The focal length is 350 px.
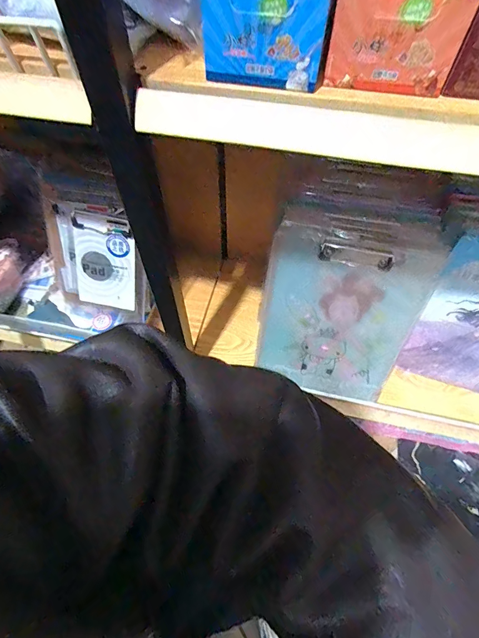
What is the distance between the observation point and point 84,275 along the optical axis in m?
0.58

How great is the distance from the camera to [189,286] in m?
0.78

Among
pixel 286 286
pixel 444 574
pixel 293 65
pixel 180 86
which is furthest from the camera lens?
pixel 286 286

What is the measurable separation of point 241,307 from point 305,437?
0.55 metres

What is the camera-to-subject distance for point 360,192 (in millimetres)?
513

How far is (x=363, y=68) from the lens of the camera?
232mm

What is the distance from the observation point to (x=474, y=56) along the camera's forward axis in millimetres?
218

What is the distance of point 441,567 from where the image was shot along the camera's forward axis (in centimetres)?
19.1

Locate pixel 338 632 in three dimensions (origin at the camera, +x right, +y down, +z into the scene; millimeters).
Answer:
(49, 158, 183)

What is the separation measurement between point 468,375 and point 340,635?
563mm

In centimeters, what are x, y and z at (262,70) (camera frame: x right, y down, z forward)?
(1.6, -17.2, 23.5)

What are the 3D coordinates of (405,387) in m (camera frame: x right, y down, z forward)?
(0.301, 0.124, 0.648)

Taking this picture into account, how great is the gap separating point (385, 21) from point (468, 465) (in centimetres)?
76.2

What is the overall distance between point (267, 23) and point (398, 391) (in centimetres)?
59.8

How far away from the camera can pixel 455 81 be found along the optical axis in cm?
23.1

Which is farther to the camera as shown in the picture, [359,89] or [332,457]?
[359,89]

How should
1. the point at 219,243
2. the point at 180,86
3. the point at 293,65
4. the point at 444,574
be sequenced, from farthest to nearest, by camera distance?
1. the point at 219,243
2. the point at 180,86
3. the point at 293,65
4. the point at 444,574

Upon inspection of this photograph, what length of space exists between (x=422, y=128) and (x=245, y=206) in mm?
488

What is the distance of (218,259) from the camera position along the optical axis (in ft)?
2.61

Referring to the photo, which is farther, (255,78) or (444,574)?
(255,78)

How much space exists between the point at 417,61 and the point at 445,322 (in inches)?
16.87

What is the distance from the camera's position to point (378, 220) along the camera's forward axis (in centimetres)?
49.3
